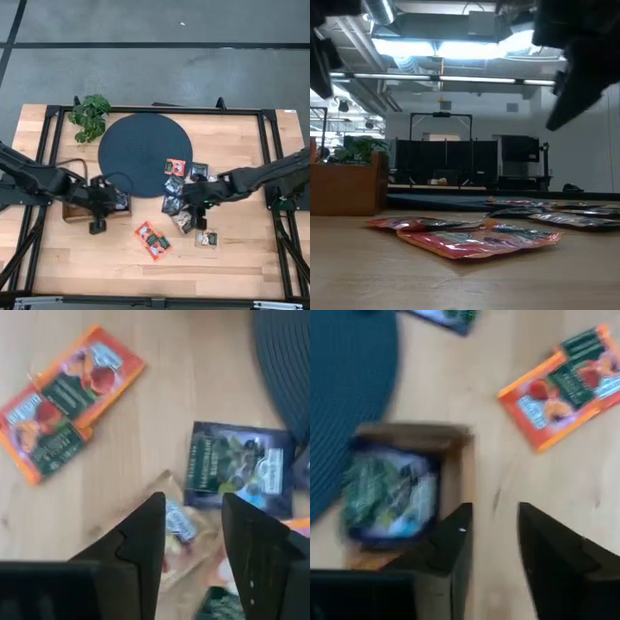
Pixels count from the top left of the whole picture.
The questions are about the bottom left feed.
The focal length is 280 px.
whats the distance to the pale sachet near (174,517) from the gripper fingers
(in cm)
About 9.2 cm.
